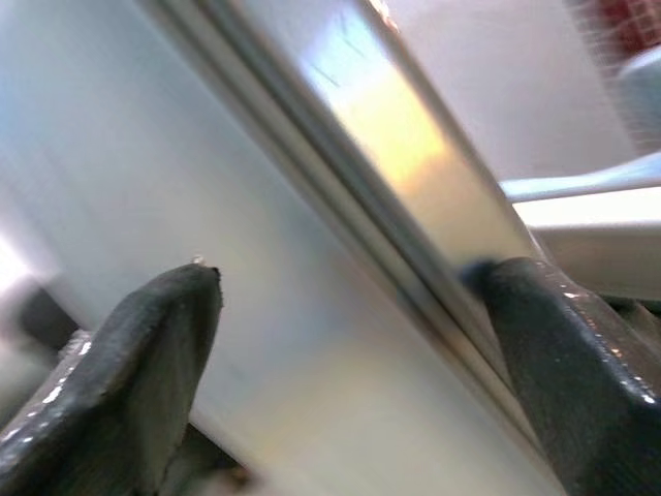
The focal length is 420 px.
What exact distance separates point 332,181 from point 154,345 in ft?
0.155

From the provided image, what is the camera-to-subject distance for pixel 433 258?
96mm

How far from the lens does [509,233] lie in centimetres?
9.6

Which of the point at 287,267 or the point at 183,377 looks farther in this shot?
the point at 287,267

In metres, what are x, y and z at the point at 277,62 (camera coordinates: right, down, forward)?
(-0.011, -0.036, 0.082)

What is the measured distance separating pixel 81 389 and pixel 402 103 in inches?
3.03

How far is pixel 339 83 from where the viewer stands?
0.279 feet

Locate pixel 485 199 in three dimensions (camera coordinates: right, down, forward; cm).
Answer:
(3.4, -1.0, 9.3)

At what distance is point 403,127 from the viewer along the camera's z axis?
0.089 meters

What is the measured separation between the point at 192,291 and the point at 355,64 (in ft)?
0.186

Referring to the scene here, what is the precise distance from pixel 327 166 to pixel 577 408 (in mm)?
63

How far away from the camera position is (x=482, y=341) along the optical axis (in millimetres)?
100

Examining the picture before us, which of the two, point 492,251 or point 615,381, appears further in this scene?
point 492,251

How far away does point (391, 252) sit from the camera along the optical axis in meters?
0.093

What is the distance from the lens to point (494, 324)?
0.095 meters

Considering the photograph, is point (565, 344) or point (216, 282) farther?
point (216, 282)

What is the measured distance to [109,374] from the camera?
5.8 centimetres

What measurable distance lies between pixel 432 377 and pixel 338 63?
0.239 ft

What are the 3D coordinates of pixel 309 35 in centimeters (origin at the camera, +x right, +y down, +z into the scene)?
(-0.4, -4.2, 8.4)

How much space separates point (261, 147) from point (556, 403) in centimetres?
7.4

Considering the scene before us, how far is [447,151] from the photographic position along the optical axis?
9.1 centimetres
